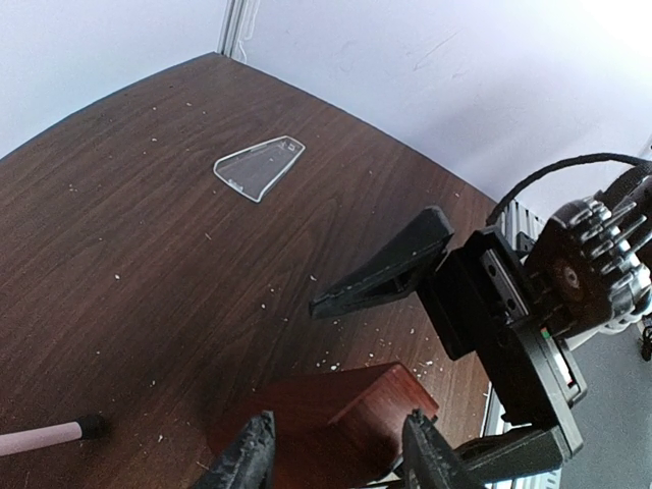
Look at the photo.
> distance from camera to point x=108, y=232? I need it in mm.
Around 311 millimeters.
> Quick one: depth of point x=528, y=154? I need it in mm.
589 millimeters from the camera.
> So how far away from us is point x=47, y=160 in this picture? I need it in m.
The depth is 0.329 meters.
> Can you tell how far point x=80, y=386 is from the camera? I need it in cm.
Roughly 21.9 centimeters from the viewpoint.
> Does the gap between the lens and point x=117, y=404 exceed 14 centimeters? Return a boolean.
True
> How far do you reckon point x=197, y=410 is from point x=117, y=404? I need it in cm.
About 6.9 centimeters, straight-line.
